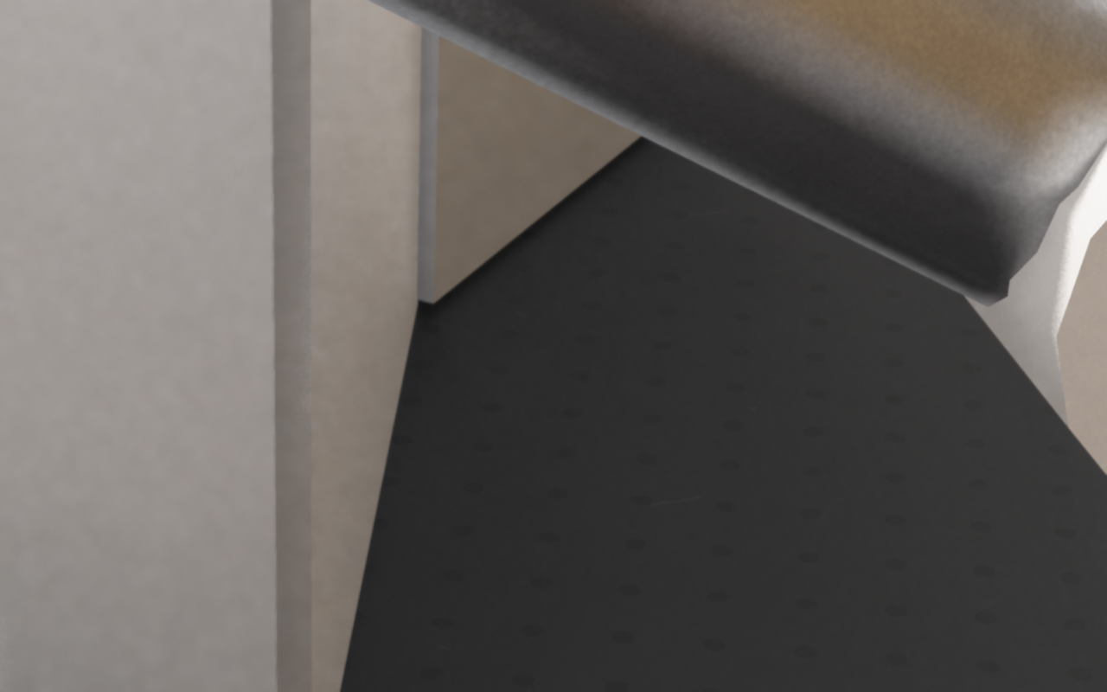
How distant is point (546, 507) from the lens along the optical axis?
860 mm

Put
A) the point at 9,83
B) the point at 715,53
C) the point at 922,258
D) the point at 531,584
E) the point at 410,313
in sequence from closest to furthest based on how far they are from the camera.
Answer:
the point at 715,53, the point at 922,258, the point at 9,83, the point at 531,584, the point at 410,313

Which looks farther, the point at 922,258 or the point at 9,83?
the point at 9,83

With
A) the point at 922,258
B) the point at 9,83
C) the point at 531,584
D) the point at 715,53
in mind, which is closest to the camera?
the point at 715,53

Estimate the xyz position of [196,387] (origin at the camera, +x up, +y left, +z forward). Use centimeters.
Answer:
(-0.9, 7.6, 66.9)

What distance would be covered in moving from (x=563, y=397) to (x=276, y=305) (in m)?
0.261

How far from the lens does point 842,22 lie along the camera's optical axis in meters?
0.479

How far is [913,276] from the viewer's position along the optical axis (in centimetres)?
99.6

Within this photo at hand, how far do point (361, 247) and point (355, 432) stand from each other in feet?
0.156

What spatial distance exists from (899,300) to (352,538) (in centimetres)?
25.7

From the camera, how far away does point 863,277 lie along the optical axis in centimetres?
99.4

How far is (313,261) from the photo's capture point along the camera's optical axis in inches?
26.08

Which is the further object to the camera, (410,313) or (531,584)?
(410,313)

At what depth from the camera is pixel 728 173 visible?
0.508m

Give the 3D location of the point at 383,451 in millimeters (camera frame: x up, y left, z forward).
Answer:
(-29, 47, 869)

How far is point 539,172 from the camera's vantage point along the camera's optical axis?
3.309 ft

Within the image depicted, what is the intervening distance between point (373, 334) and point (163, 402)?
150 millimetres

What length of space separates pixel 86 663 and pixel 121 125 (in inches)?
5.22

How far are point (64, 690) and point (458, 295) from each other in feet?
0.960

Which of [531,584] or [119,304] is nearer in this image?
[119,304]

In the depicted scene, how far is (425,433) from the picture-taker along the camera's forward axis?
894mm

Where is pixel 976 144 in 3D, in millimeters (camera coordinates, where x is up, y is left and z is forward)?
(32, -67, 494)

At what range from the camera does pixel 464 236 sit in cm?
96.9
